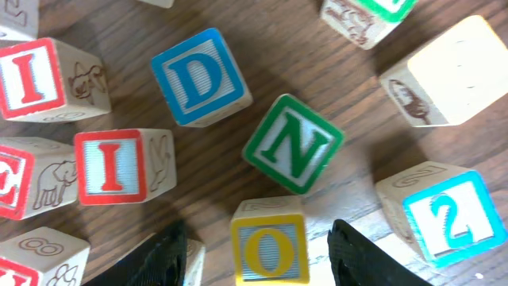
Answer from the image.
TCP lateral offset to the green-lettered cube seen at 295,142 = 1.6cm to the right
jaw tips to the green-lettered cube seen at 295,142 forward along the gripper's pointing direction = 1.8cm
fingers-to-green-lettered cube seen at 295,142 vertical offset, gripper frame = 2.9cm up
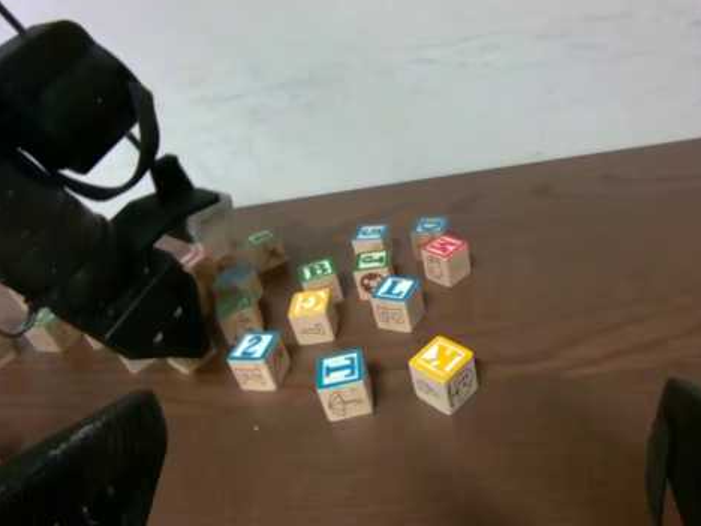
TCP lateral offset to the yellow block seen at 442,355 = 2.5cm to the right
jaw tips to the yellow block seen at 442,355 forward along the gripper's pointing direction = 17.6cm
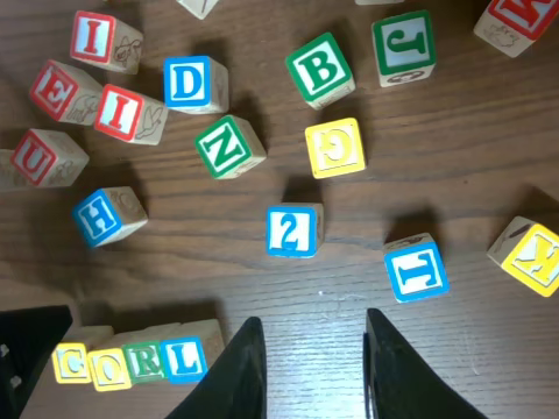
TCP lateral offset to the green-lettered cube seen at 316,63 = 0.6cm to the right
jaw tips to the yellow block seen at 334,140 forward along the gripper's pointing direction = 13.9cm
